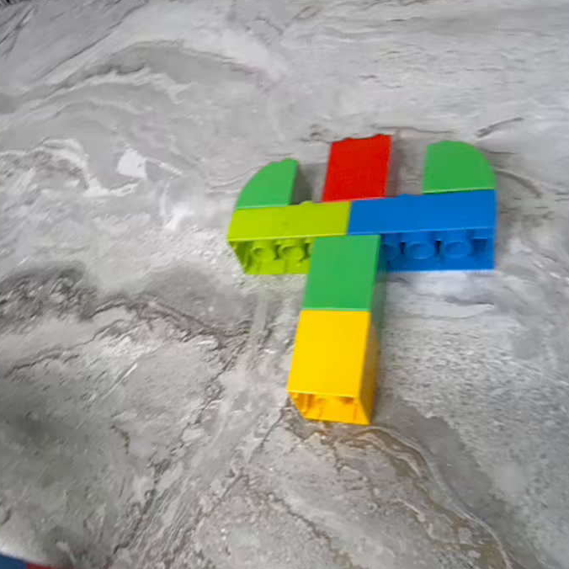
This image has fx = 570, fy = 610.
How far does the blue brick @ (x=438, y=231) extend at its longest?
Approximately 2.5 inches.
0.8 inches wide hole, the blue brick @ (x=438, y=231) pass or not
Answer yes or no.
No.
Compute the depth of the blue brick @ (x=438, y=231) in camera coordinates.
Approximately 10.0 inches.
